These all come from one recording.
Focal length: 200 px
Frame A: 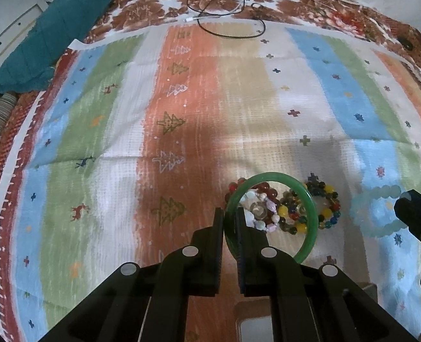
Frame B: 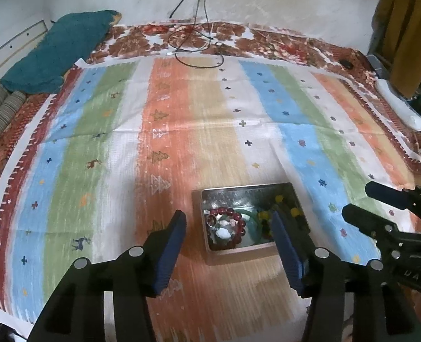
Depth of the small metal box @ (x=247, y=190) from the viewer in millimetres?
277 mm
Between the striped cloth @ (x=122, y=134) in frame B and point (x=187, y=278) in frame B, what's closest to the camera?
point (x=187, y=278) in frame B
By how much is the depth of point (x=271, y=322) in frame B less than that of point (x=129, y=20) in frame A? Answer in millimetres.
268 mm
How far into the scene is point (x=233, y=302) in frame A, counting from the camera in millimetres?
178 mm
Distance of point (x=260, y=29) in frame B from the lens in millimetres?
816 mm
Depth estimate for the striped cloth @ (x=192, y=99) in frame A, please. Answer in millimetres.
299 mm
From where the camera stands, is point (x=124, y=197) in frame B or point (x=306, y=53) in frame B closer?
point (x=124, y=197) in frame B
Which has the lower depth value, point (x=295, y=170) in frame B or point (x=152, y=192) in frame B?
point (x=152, y=192) in frame B
